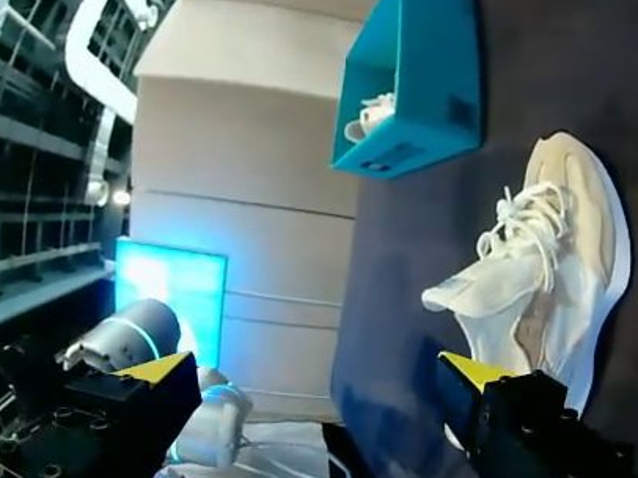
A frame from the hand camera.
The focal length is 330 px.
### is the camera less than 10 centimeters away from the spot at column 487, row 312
No.

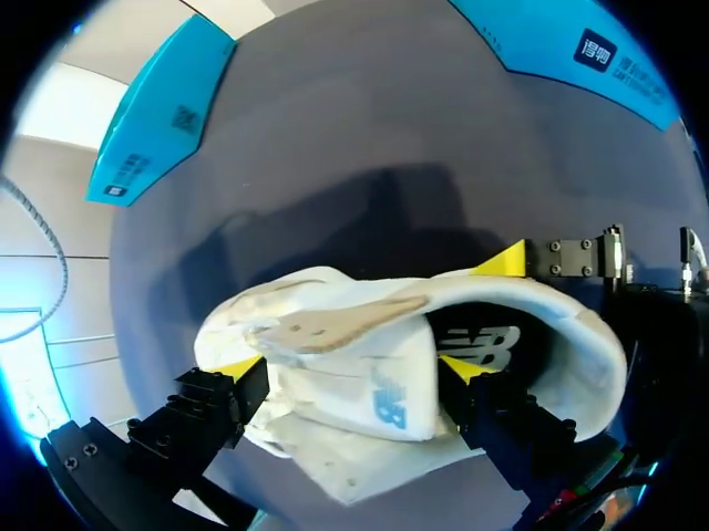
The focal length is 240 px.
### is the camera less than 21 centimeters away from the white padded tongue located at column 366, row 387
Yes.

